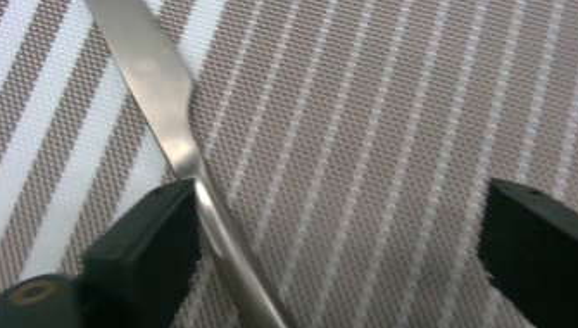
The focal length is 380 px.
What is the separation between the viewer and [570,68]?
127 millimetres

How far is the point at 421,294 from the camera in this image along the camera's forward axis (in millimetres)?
116

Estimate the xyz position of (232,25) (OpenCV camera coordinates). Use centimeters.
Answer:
(-2.0, -5.0, 13.8)

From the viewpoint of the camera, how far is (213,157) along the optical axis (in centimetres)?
12.9

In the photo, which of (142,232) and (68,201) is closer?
(142,232)

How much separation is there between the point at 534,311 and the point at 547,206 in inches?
0.86

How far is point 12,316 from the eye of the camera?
0.184ft

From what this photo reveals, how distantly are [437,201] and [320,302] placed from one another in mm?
51

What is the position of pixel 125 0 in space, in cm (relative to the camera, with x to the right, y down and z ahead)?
(-6.0, -6.0, 14.3)

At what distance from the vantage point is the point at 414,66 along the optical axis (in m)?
0.13

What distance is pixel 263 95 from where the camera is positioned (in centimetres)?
13.2

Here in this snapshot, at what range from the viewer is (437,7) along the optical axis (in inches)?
5.30

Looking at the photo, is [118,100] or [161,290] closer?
[161,290]

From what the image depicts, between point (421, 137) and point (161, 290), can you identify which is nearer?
point (161, 290)

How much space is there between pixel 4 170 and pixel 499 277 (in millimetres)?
157

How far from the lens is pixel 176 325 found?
0.391ft

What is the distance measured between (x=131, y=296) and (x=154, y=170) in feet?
0.23

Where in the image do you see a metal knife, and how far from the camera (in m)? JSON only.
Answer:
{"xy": [166, 107], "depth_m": 0.133}
